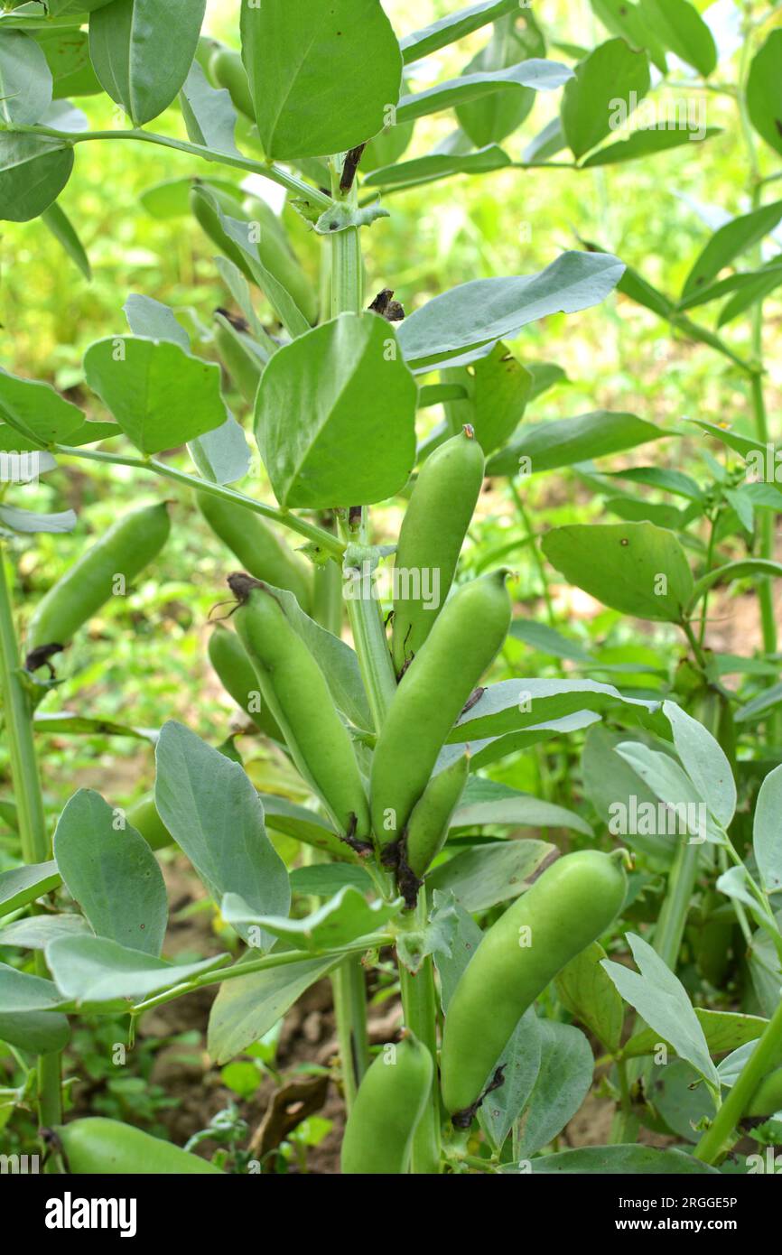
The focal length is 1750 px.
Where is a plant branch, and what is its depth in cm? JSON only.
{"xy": [192, 151], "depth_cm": 56.6}
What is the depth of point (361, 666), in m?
0.572
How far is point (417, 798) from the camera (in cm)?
53.2
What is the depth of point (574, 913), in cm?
50.8
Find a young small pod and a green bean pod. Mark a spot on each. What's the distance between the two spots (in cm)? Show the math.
Young small pod: pixel (436, 699), depth ≈ 52.2 cm
Green bean pod: pixel (521, 968), depth ≈ 51.8 cm
Offset in the image plane ≈ 8.3 cm
Depth offset = 52.2 − 51.8 = 0.4 cm
Distance = √(offset in the image plane² + depth offset²) = √(8.3² + 0.4²) = 8.3 cm
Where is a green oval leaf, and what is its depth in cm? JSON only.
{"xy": [507, 305], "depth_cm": 58.9}
